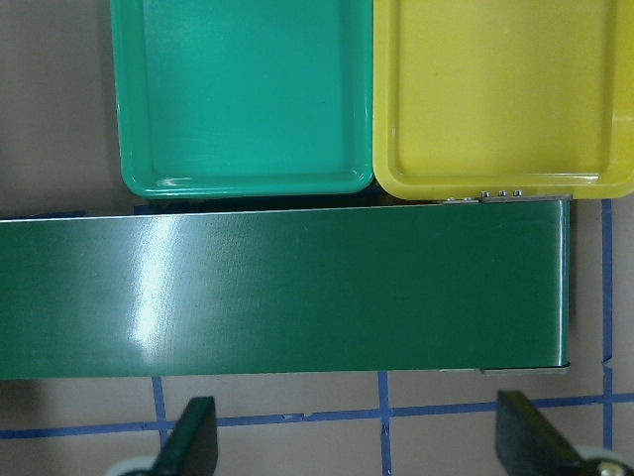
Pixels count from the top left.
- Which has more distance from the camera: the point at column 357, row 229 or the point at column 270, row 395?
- The point at column 270, row 395
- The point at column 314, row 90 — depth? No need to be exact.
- 462mm
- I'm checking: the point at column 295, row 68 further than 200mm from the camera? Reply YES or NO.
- YES
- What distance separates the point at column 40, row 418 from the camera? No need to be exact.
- 512mm
